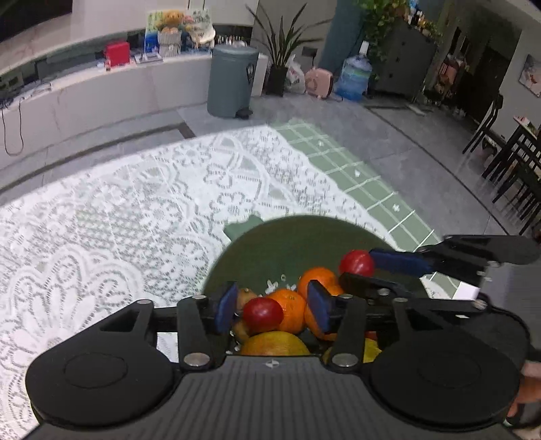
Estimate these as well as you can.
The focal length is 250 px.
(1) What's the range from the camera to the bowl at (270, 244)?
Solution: 23 cm
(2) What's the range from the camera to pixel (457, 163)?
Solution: 177 cm
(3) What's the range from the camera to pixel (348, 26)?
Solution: 174 cm
